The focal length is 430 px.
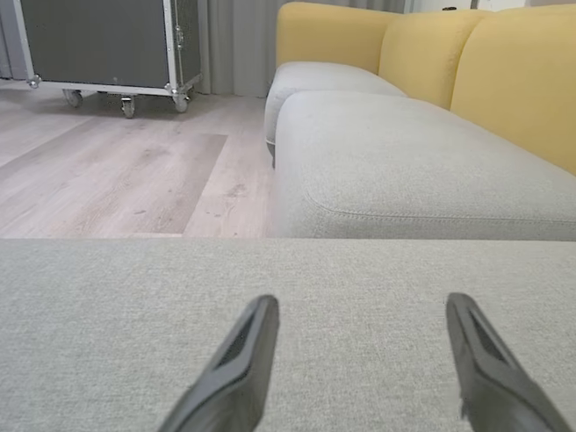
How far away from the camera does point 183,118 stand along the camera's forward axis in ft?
8.616

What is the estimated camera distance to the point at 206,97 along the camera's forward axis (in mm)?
3276

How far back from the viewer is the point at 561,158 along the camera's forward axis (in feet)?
2.860

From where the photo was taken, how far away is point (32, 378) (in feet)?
0.707

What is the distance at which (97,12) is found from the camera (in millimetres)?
2348

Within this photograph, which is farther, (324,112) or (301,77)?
(301,77)

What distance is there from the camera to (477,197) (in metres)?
0.595

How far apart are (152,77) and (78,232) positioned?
1454mm

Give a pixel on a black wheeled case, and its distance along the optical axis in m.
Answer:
(105, 12), 2.348 m

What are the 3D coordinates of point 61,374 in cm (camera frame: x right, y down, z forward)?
(-11.0, 7.7, 21.8)

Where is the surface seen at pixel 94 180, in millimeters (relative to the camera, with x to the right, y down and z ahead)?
(-654, -115, 1618)

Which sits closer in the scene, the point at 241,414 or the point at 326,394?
the point at 241,414

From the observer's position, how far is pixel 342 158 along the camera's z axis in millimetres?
713

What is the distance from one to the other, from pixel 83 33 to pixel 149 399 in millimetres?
2558

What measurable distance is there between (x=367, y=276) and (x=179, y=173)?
4.901 ft

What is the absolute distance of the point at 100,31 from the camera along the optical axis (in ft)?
7.812

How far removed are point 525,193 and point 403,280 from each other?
0.419 meters

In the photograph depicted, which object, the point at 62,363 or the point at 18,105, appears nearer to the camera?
the point at 62,363
